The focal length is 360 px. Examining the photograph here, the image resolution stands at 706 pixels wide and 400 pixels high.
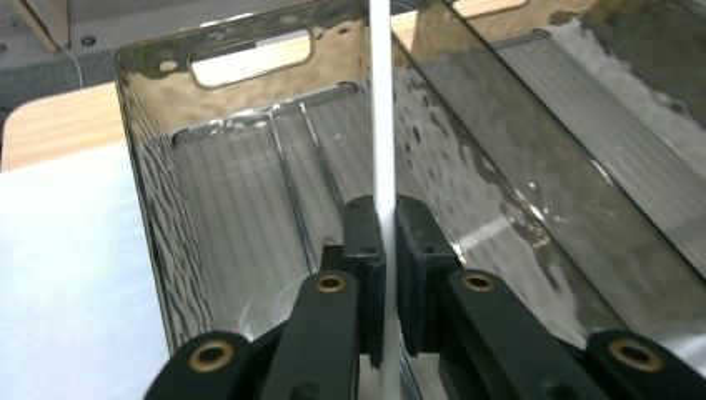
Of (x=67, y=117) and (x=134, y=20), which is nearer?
(x=67, y=117)

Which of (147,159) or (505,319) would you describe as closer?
(505,319)

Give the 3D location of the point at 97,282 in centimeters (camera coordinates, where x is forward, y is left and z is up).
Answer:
(20.7, 14.8, -4.7)

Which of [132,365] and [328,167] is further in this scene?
[328,167]

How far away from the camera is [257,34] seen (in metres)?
0.229

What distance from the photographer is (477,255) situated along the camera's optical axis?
0.209 meters

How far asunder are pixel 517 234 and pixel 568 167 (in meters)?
0.049

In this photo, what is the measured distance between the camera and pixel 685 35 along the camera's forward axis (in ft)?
0.806

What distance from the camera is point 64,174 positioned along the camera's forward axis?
246mm

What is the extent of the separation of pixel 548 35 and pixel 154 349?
0.404m

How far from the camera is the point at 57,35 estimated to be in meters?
1.233

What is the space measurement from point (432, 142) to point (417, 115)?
20 mm

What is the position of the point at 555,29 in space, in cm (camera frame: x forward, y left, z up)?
(33.6, -19.0, 16.1)

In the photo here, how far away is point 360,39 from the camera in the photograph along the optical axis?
0.260 m

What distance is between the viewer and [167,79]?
0.230 metres

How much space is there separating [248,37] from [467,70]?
0.468ft

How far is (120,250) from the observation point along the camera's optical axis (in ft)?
0.715

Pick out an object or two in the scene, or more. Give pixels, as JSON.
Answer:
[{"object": "bin", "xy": [157, 182]}, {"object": "chopstick", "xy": [382, 100]}]
